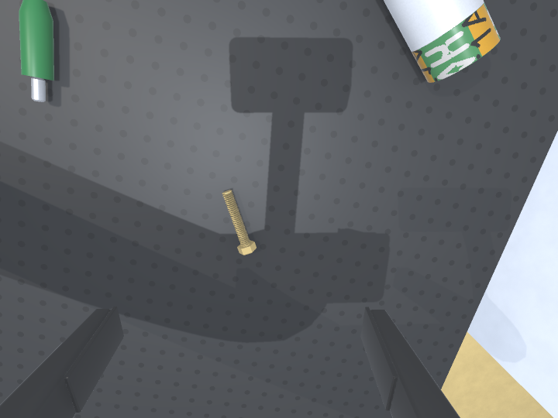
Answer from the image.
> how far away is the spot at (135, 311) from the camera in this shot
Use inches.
7.6 inches.
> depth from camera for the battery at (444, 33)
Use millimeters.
134 millimeters.
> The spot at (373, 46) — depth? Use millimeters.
161 millimeters.
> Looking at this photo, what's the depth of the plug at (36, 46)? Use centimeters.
13.9 centimeters.
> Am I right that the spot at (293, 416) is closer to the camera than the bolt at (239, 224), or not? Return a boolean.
False
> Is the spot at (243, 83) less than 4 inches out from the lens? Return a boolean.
False
